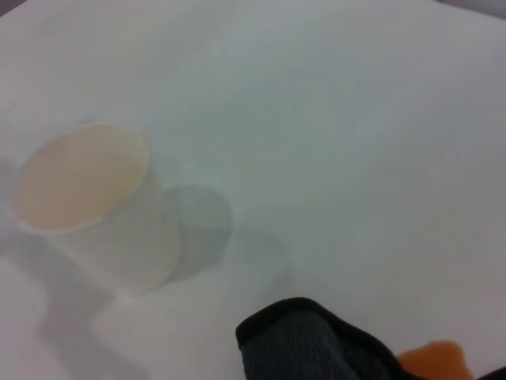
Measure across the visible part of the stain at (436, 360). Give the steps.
Real span ≈ 3.1 cm
Opposite edges: (398, 360), (464, 360)
Apparent span = 464 − 398 = 66 px
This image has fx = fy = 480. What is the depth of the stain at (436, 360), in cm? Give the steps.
Depth = focal length × real span ÷ apparent span = 480 × 3.1 ÷ 66 = 22.5 cm
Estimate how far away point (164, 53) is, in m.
0.460
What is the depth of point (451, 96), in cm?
34.0
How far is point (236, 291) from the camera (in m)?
0.284
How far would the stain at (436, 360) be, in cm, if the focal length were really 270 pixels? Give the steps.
Depth = focal length × real span ÷ apparent span = 270 × 3.1 ÷ 66 = 12.7 cm
